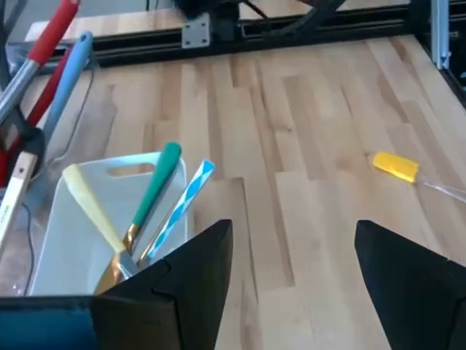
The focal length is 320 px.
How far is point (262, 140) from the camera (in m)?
0.470
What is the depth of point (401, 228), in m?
0.386
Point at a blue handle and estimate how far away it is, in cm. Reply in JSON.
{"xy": [80, 54], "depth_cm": 42.6}
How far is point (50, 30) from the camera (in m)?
0.428
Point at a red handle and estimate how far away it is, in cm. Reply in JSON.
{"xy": [62, 18], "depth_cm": 43.7}
